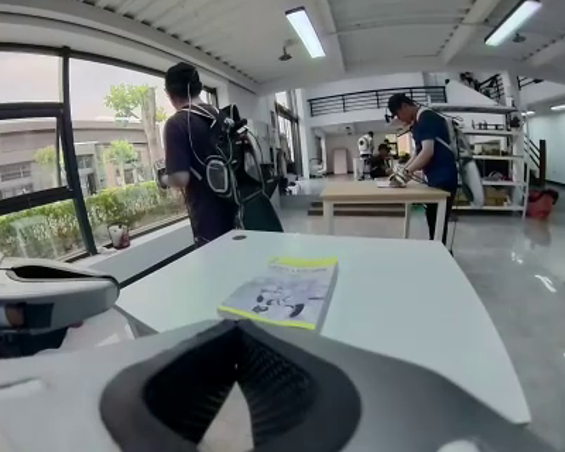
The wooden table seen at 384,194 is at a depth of 1.59 metres.
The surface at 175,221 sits 2.80 metres from the camera.
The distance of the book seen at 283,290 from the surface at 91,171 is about 2.40 metres.
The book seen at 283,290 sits 0.44 metres from the camera.
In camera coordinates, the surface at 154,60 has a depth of 1.89 metres.
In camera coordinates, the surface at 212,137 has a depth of 0.92 metres.
